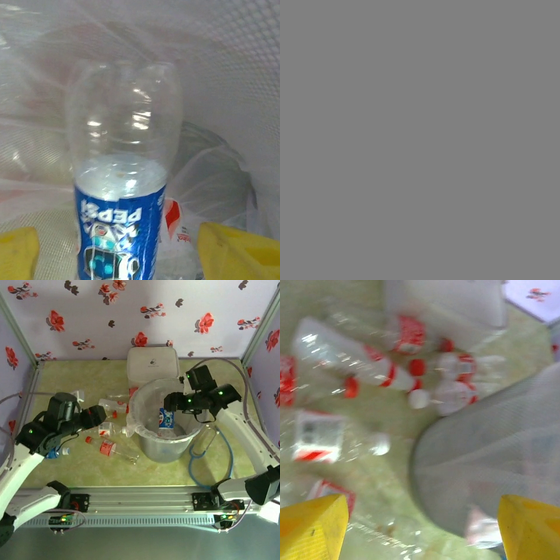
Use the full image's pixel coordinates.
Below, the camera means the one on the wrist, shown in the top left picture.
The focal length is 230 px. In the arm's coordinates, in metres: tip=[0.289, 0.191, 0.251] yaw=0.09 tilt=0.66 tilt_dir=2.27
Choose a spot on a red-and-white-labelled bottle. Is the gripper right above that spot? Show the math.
Red-and-white-labelled bottle: pixel (175, 231)
Where the gripper would land: (145, 217)
Error right in the image ≈ -0.004 m
Error up in the image ≈ -0.034 m
Image right, in the arm's axes = (cos(yaw), sin(yaw)) = (cos(0.09), sin(0.09)) = (0.996, 0.090)
Image up, in the arm's axes = (-sin(yaw), cos(yaw)) = (-0.090, 0.996)
Move = error right × image right + error up × image up = -0.004 × (0.996, 0.090) + (-0.034) × (-0.090, 0.996) = (-0.001, -0.034) m
Target = tip + move = (0.289, 0.191) + (-0.001, -0.034) = (0.288, 0.157) m
Distance to move = √((-0.001)² + (-0.034)²) = 0.034 m
Lined up (within 0.02 m)? 0.034 ≥ 0.02, so no
